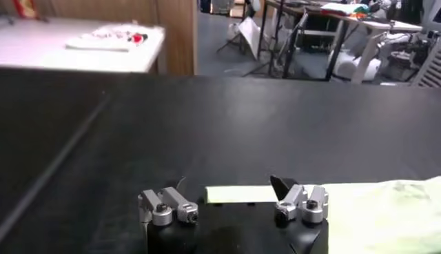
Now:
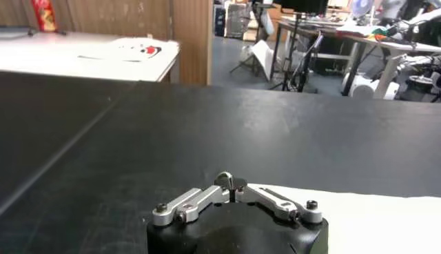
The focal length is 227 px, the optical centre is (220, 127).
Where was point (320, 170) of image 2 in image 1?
[293, 153]
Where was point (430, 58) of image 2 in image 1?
[408, 35]
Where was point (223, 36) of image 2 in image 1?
[209, 13]
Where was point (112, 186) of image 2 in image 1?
[119, 174]
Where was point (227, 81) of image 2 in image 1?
[214, 61]
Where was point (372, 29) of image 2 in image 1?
[354, 7]
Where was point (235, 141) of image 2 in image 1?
[222, 130]
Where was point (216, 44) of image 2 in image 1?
[202, 22]
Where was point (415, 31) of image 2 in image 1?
[398, 6]
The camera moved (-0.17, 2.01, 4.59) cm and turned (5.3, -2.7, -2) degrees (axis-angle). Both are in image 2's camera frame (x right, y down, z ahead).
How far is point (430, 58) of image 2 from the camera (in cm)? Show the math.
Match in image 1: (408, 35)
Lens distortion: small
Without the rotation = (408, 35) rotated by (-5.3, 2.7, 2) degrees = (423, 62)
Shift in x = 423 - 430 = -7 px, too small to triangulate
Estimated depth ≈ 172.0 cm
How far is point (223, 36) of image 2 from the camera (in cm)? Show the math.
Match in image 1: (209, 13)
Lens distortion: small
Without the rotation = (209, 13) rotated by (-5.3, 2.7, 2) degrees = (223, 38)
Shift in y = 38 - 36 = 2 px, too small to triangulate
Estimated depth ≈ 603.9 cm
